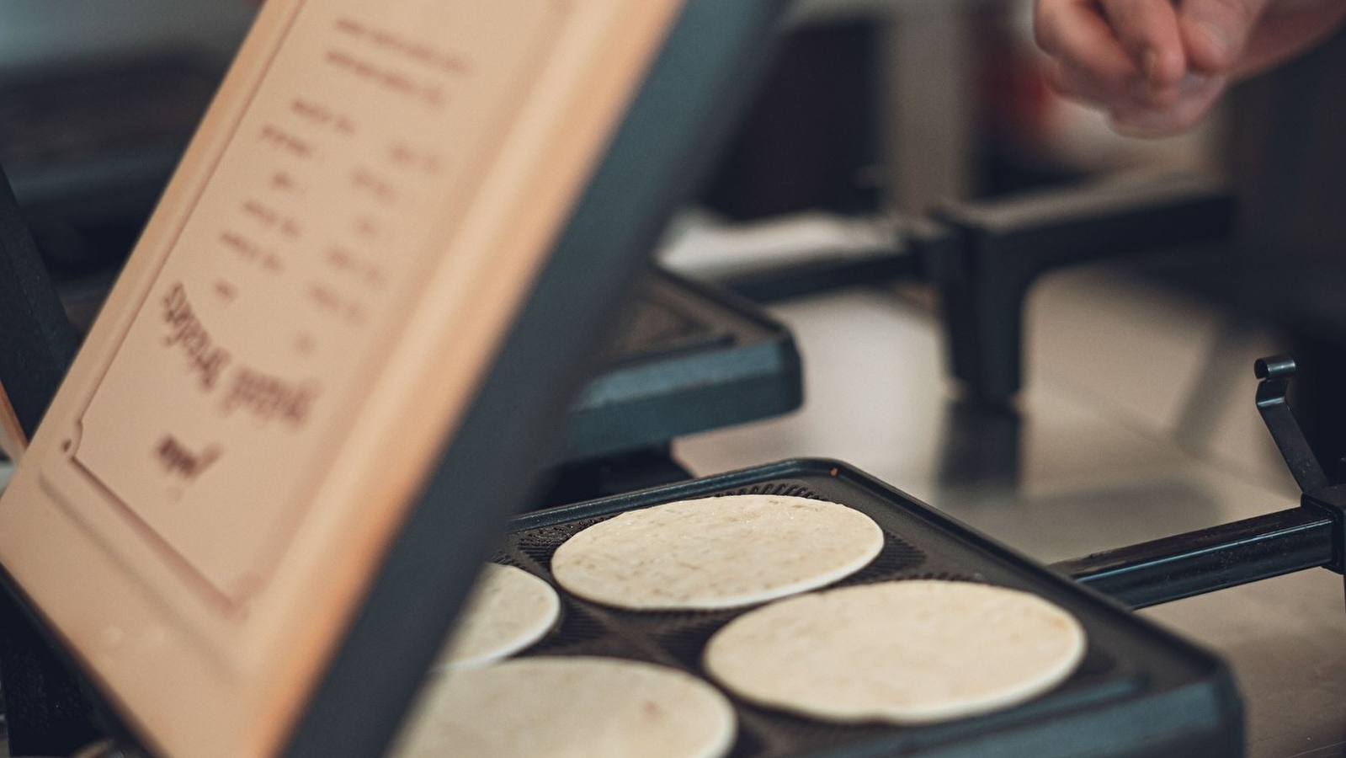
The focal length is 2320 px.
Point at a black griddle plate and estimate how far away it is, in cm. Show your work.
Location: (685, 370)
Edge pixels: (570, 422), (785, 328)
Span in the image = sqrt((785 - 570)**2 + (422 - 328)**2) = 235 px
True span ~ 9.3 cm
Depth = focal length * true span / span in the image = 2320 * 9.3 / 235 = 91.8 cm
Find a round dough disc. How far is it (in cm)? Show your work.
Location: (896, 650)
Edge pixels: (705, 659), (1082, 645)
Span in the image = sqrt((1082 - 705)**2 + (659 - 645)**2) = 377 px
True span ~ 10.7 cm
Depth = focal length * true span / span in the image = 2320 * 10.7 / 377 = 65.8 cm
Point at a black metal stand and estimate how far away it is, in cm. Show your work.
Location: (1008, 261)
Edge pixels: (734, 290), (1231, 205)
Span in the image = sqrt((1231 - 734)**2 + (290 - 205)**2) = 504 px
True span ~ 23.5 cm
Depth = focal length * true span / span in the image = 2320 * 23.5 / 504 = 108.2 cm
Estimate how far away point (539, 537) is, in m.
0.753
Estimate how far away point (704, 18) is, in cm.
57.9
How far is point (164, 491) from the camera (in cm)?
64.5
